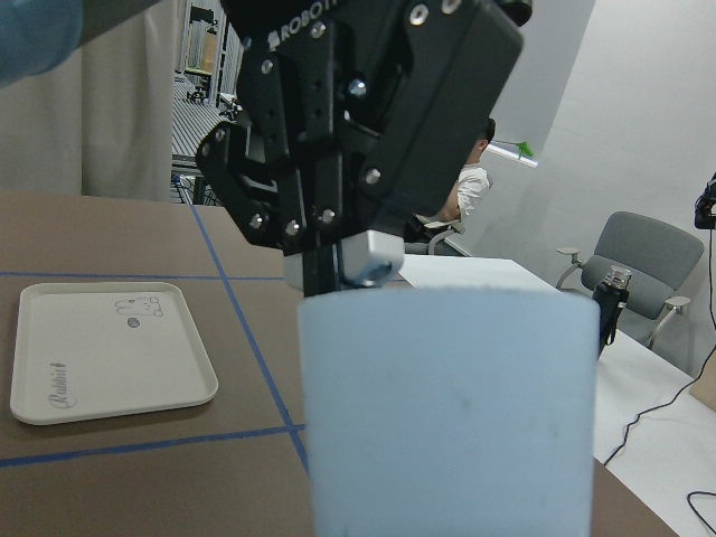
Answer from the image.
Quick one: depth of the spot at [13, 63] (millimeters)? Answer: About 222 mm.
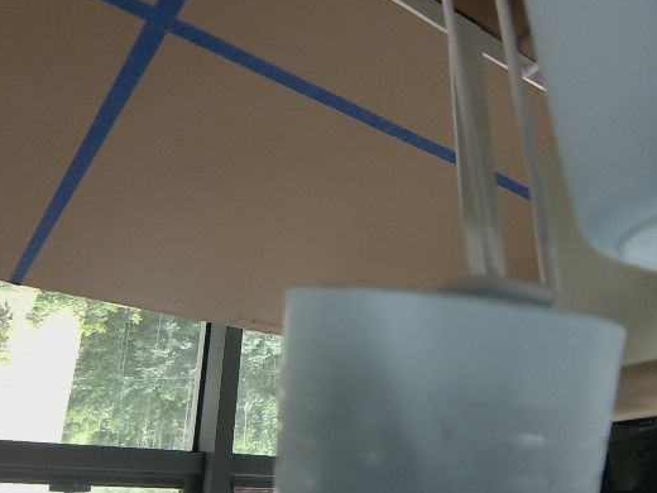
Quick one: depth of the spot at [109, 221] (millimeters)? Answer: About 440 mm.
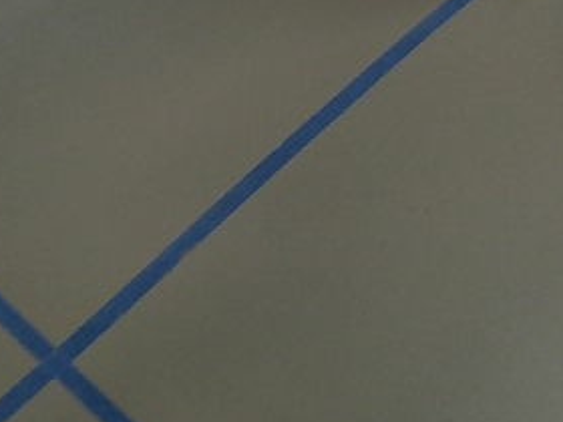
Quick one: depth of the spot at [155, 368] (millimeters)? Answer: About 399 mm.
